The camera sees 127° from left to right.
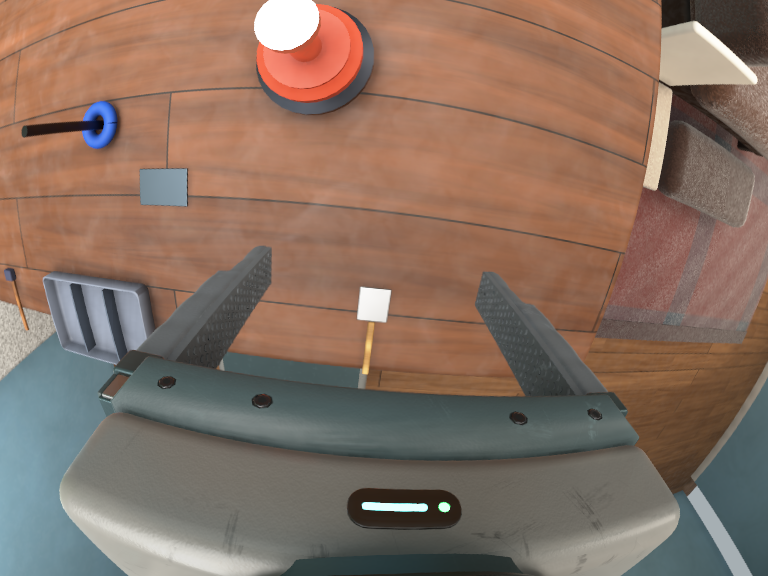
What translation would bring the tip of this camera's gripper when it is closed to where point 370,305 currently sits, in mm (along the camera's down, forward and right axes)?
(27, 188, -11)

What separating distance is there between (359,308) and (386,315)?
3.3 cm

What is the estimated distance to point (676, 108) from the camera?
98.7cm

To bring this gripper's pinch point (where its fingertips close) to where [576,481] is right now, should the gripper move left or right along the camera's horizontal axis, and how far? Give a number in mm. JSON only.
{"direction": "right", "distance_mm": 43}

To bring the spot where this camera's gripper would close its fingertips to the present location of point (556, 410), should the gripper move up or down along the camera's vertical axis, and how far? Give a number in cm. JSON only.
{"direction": "down", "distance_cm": 3.8}

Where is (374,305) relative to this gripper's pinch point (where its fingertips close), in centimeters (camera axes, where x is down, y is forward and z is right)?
(2.7, 18.8, -0.7)

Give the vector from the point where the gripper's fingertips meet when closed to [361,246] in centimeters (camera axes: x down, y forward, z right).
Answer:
(-3.8, 16.2, -2.0)

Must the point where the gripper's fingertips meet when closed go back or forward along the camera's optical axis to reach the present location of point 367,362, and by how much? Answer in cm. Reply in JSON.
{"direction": "forward", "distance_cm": 21.8}

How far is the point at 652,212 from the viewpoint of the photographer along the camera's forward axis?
1184 mm

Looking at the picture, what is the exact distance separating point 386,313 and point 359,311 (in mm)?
31

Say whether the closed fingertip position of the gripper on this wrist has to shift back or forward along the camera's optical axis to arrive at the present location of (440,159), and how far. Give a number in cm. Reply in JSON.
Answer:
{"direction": "forward", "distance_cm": 12.7}

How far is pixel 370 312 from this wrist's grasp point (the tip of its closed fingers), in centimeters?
19.5

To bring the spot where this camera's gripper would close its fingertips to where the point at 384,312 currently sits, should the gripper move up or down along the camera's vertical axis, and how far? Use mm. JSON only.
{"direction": "down", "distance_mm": 35}

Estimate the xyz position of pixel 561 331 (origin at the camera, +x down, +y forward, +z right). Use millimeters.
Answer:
(59, 425, 241)

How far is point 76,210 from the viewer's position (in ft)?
1.086

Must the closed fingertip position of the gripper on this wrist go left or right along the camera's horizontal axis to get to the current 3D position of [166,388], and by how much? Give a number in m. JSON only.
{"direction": "left", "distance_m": 0.045}

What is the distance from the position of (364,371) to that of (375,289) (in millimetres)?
114

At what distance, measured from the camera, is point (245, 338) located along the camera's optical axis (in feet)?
1.357

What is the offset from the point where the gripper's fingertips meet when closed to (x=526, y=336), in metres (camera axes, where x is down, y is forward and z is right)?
(0.028, -0.065, 0.067)

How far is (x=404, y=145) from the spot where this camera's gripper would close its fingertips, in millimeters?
184
